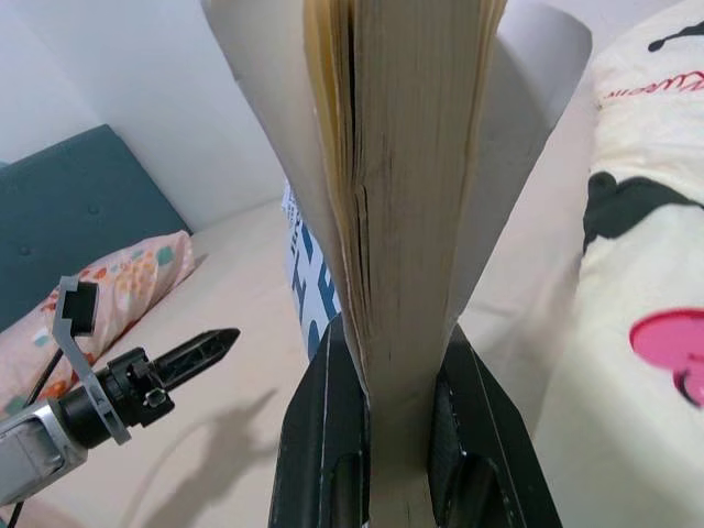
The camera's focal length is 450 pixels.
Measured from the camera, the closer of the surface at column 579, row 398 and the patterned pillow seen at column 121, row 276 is the surface at column 579, row 398.
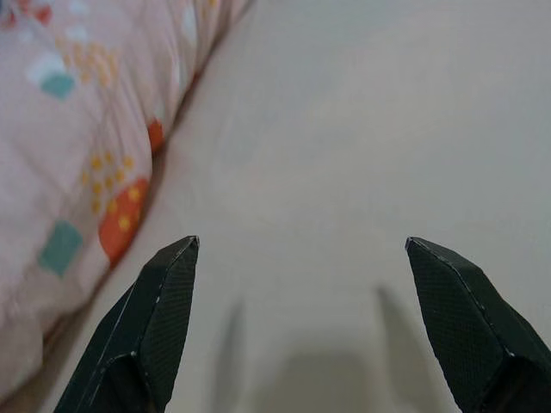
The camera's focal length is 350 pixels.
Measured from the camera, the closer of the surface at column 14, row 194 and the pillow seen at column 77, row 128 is the surface at column 14, row 194.
